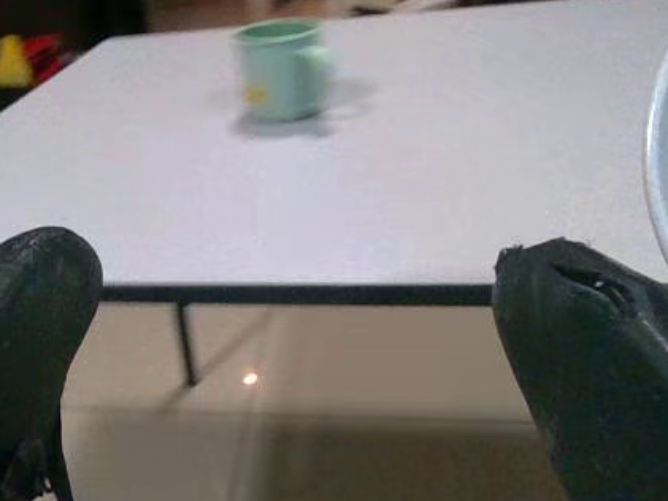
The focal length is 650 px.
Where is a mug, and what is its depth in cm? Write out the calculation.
Location: (281, 53)
Edge pixels: (244, 77), (331, 60)
Span in pixels = √((331 - 244)² + (77 - 60)²) = 89 px
Actual span ≈ 7.6 cm
Depth = focal length × actual span / span in pixels = 650 × 7.6 / 89 = 55.5 cm
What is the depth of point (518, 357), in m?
0.095
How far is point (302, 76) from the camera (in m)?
0.540
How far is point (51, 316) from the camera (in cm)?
8.2
